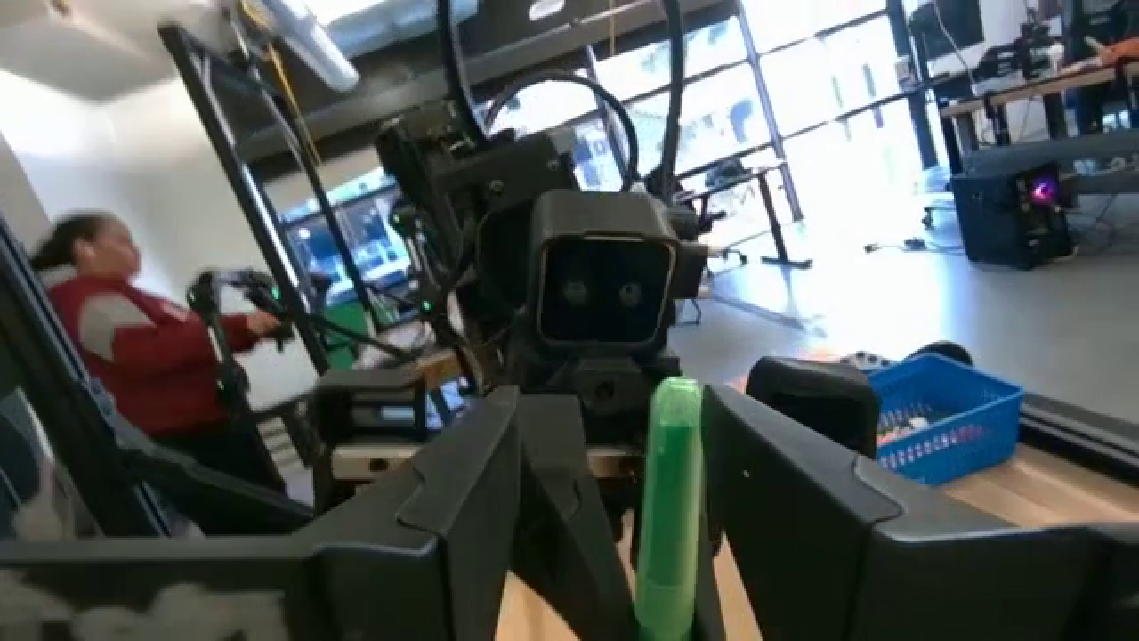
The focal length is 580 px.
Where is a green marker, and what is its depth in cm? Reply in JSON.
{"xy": [673, 456], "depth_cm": 10.9}
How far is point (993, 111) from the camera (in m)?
3.221
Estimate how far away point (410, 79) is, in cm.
414.9
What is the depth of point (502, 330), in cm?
30.1
